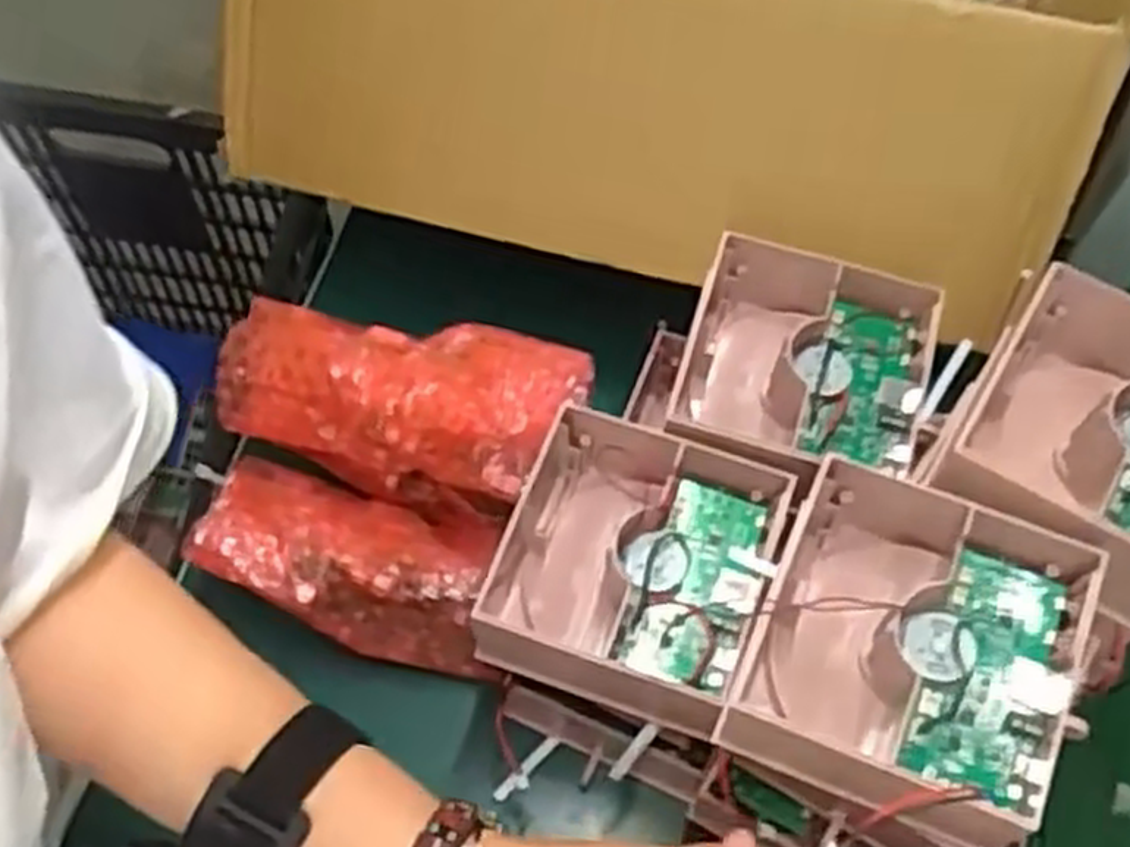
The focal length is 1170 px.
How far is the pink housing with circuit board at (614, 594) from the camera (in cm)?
47.9
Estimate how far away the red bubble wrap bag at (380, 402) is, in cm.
57.3
